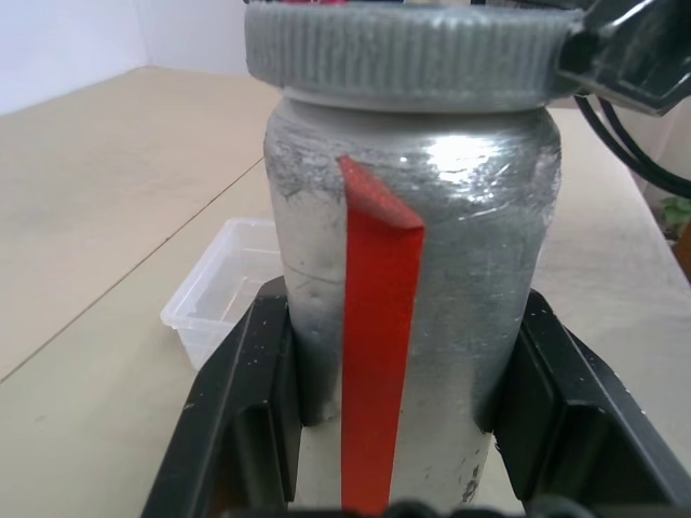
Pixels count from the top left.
Which of point (517, 475) and point (51, 340) is at the greater distance from the camera? -> point (51, 340)
Point (601, 298) vs point (423, 282), which is nearer the lens? -> point (423, 282)
Camera distance of point (272, 391)? (Unit: centimeters) Digits only. -> 6.0
How much is the distance from point (423, 282) to point (601, 298)? (Unit: centimeters) Digits only. -> 29.4
Estimate the distance between the camera and point (473, 271). (Unit: centimeters) Digits only. -> 5.7
